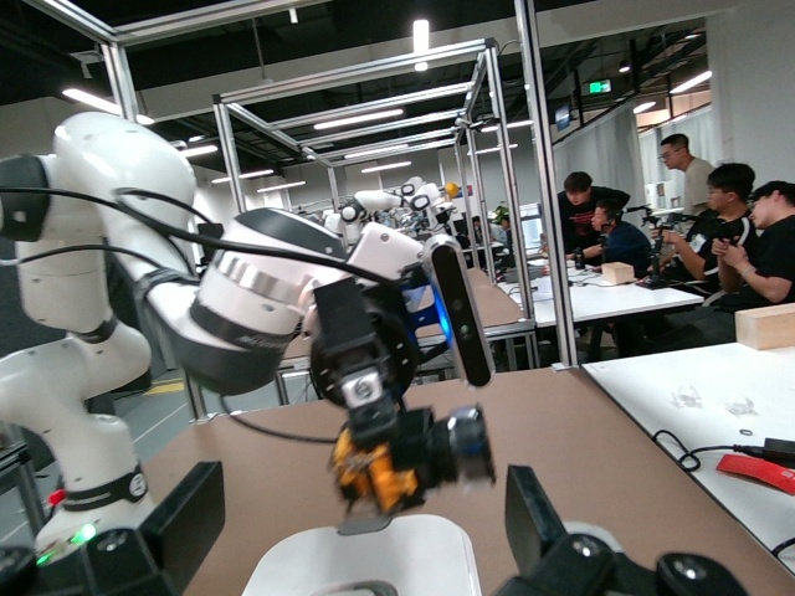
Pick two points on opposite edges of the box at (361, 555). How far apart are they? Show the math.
Actual size ≈ 23.0 cm
Opposite edges: (265, 555), (473, 555)
Apparent size = 473 - 265 = 208 px
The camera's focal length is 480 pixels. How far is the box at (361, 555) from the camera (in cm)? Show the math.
Depth = focal length · actual size / apparent size = 480 · 23.0 / 208 = 53.1 cm
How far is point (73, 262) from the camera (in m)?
0.63
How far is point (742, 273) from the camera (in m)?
2.30
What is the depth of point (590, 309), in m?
2.28
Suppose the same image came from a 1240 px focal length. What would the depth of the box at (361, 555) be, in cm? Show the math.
Depth = focal length · actual size / apparent size = 1240 · 23.0 / 208 = 137.1 cm
